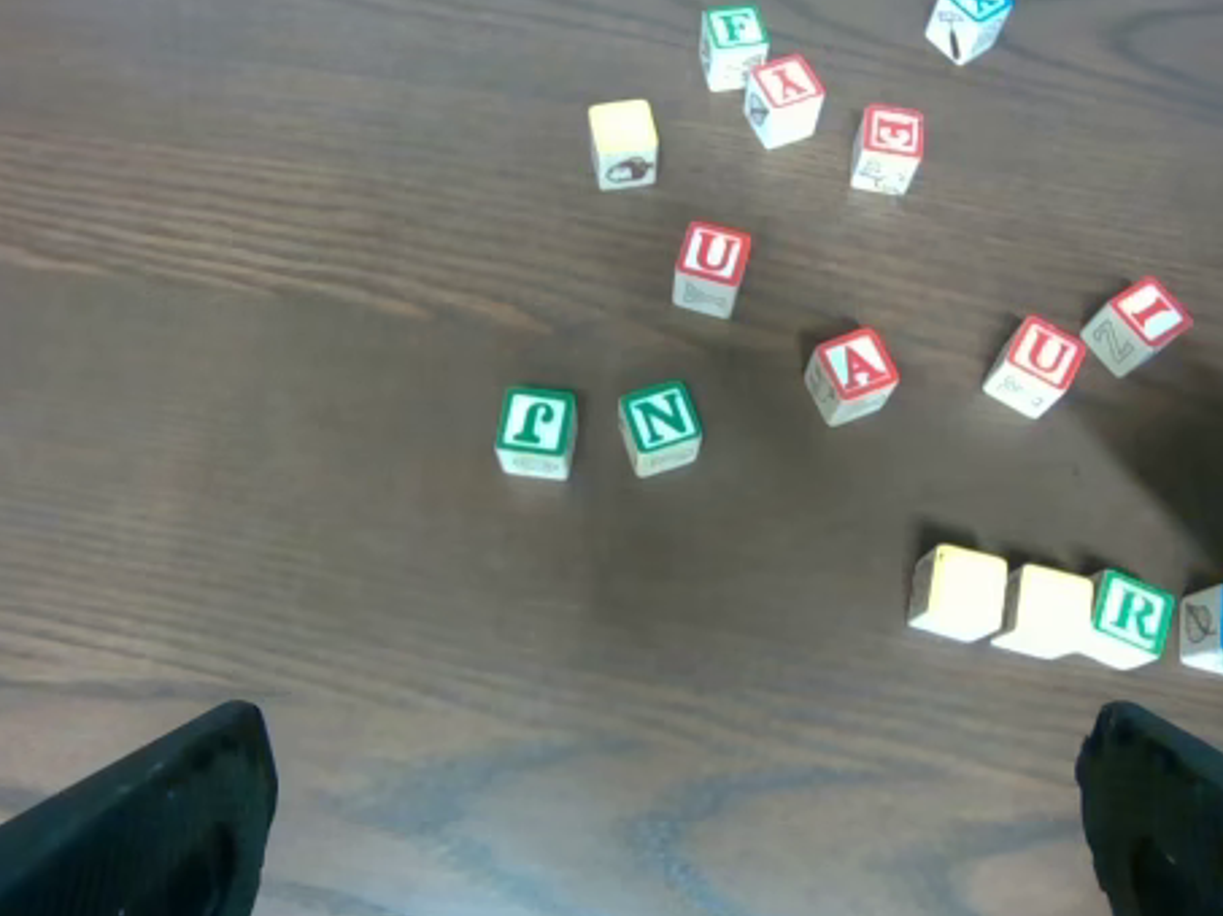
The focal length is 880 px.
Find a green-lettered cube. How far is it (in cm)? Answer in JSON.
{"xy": [541, 414], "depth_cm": 37.5}
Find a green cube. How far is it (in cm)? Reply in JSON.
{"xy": [1135, 606], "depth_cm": 35.7}
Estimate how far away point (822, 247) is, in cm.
44.9
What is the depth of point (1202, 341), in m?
0.440
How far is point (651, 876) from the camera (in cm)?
33.9
